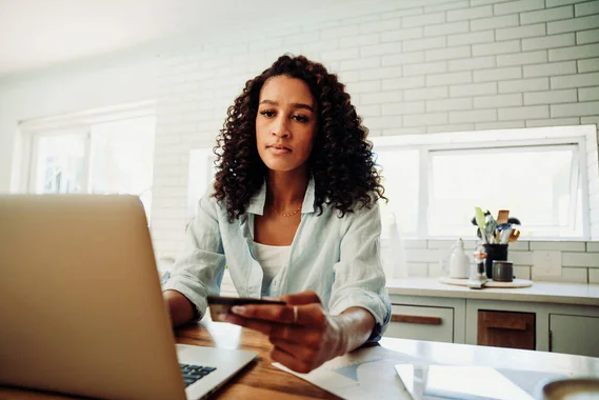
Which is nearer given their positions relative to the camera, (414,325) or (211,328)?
(211,328)

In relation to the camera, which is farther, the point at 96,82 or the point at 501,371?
the point at 96,82

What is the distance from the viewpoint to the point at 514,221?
2.35 metres

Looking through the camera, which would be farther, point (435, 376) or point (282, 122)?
point (282, 122)

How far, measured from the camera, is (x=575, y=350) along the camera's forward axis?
1.71 meters

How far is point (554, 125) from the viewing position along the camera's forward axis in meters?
2.28

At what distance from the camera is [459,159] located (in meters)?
2.71

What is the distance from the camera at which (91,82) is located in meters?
3.76

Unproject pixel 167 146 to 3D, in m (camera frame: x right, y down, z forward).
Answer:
(-1.01, -0.41, 3.23)

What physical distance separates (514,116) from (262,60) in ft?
5.59

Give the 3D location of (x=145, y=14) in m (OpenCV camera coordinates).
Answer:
(-1.08, -1.30, 2.94)

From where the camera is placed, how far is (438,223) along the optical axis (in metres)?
2.73

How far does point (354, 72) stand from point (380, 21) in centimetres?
36

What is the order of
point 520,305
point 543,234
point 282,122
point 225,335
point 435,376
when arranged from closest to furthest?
point 435,376 → point 225,335 → point 282,122 → point 520,305 → point 543,234

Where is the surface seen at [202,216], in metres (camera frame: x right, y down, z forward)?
(-0.32, 0.05, 1.38)

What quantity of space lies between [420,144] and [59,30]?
9.21 feet

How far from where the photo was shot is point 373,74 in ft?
8.80

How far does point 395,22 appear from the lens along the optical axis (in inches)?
105

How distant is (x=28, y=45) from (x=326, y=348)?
395 cm

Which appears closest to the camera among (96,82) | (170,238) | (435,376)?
(435,376)

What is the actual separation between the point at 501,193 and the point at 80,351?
2.64 m

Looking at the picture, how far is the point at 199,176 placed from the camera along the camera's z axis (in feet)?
10.5

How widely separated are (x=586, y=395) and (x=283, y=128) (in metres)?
1.07
